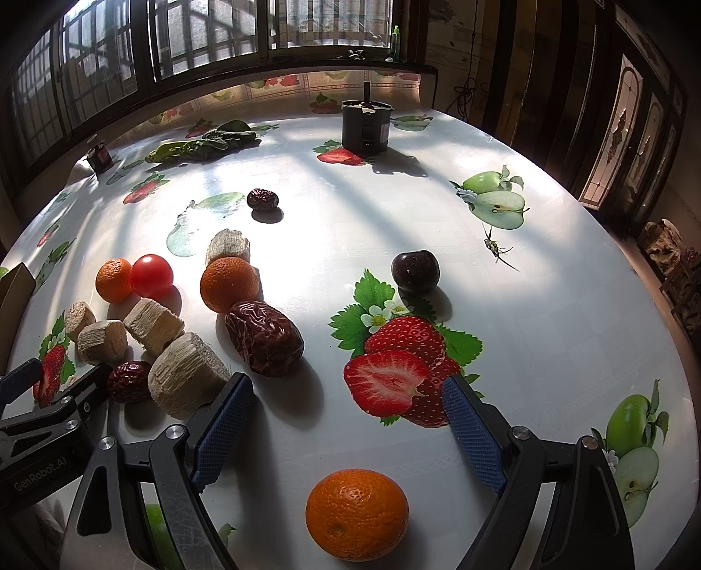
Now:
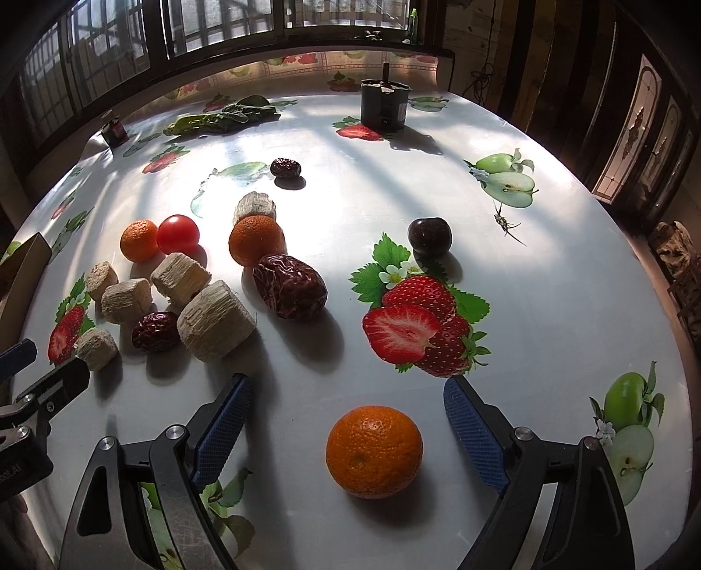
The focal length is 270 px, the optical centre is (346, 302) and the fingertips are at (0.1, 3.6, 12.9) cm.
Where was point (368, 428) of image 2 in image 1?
[344, 497]
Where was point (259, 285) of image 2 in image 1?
[232, 335]
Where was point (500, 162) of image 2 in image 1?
[488, 181]
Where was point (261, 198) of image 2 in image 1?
[234, 237]
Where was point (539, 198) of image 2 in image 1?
[530, 217]
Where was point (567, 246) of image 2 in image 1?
[562, 266]
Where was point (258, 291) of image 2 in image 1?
[231, 341]
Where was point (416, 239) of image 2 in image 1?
[400, 276]
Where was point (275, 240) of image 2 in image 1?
[247, 285]
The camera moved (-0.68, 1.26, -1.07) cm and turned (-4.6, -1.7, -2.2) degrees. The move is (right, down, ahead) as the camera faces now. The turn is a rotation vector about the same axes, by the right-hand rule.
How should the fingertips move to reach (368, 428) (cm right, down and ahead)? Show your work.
In image 1: (344, 497)
Lens distortion: too large to triangulate
Depth ≈ 8.3 cm
Right of the camera ≈ 0.7 cm
Down from the camera ≈ 4.2 cm
From the fingertips = (right, down, depth) - fingertips = (0.7, 4.2, 8.3) - (0.1, 3.6, 12.9) = (0.6, 0.6, -4.6) cm
Is that point where the fingertips would close? maybe
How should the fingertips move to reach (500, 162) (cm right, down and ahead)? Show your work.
In image 1: (488, 181)
Lens distortion: too large to triangulate
Depth ≈ 22.6 cm
Right of the camera ≈ 16.6 cm
Down from the camera ≈ -15.1 cm
From the fingertips = (right, down, depth) - fingertips = (16.6, -15.1, 22.6) - (0.1, 3.6, 12.9) = (16.5, -18.7, 9.7) cm
Is that point where the fingertips would close? no
